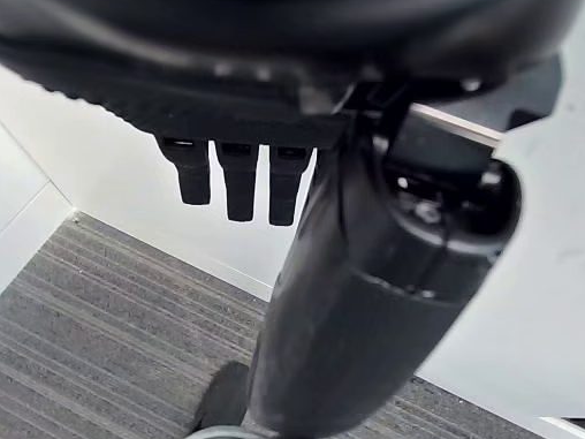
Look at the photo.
<question>What's the depth of point column 29, row 378 in this frame? In millimeters, please. Return JSON.</question>
<answer>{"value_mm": 555}</answer>
<question>Tell me which of point column 458, row 142 and point column 144, row 355 is more distant from the lens. Return JSON.</question>
<answer>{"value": "point column 144, row 355"}</answer>
<question>How much deeper does point column 53, row 266 sit in the image than point column 39, row 80? In millimeters, please. Return JSON.</question>
<answer>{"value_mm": 590}</answer>
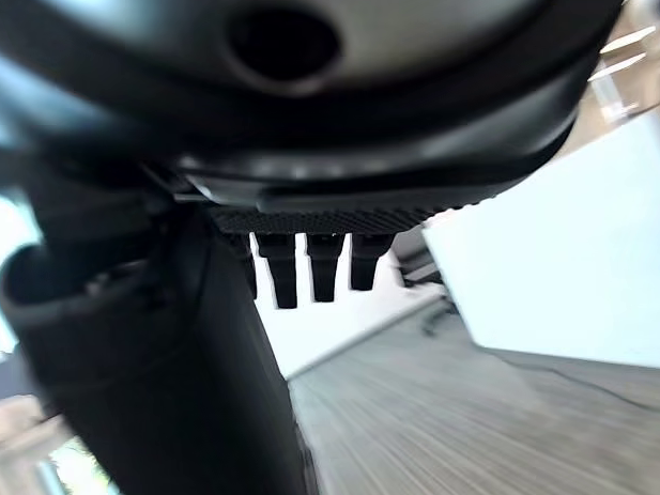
<question>What's the depth of point column 205, row 397 in this frame? In millimeters, please. Return JSON.</question>
<answer>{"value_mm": 62}</answer>
<question>Tell me which of point column 284, row 298 and point column 117, row 479 is more distant from the lens. Return JSON.</question>
<answer>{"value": "point column 284, row 298"}</answer>
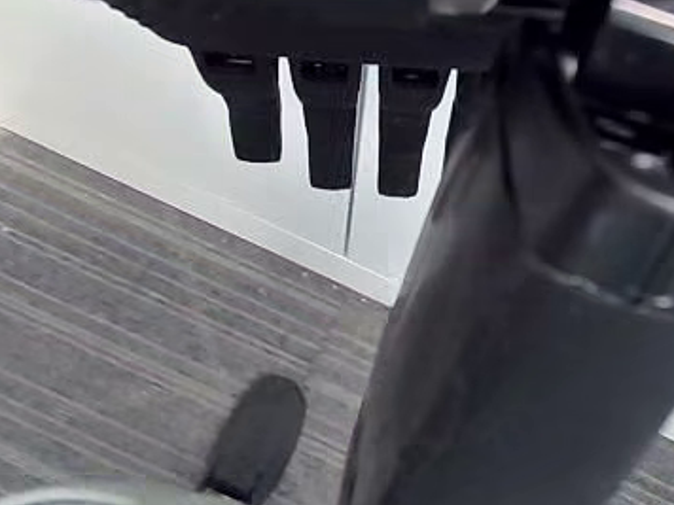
<question>What's the depth of point column 457, row 222 in this frame? In millimeters, please. Return JSON.</question>
<answer>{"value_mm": 61}</answer>
<question>Tell me which of point column 258, row 350 and point column 557, row 418 is more distant from the lens. Return JSON.</question>
<answer>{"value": "point column 258, row 350"}</answer>
